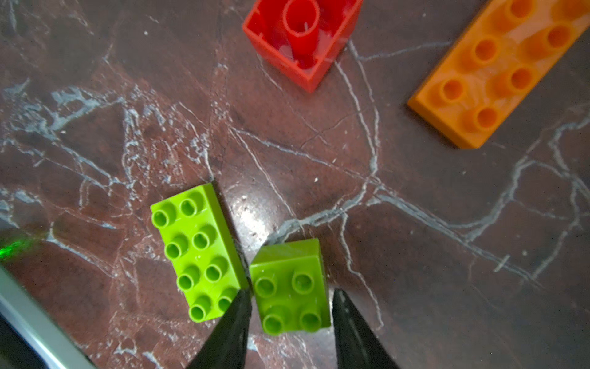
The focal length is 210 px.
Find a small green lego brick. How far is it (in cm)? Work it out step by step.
Pixel: (187, 217)
Edge pixels: (172, 265), (233, 242)
Size in pixels = √((233 - 172)² + (265 - 242)²) = 65 px
Physical size ≈ 3.3 cm
Distance from the camera = focal length × physical size / size in pixels = 210 × 3.3 / 65 = 10.7 cm
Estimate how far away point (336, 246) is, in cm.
10.6
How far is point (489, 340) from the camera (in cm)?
10.1
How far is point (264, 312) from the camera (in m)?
0.092
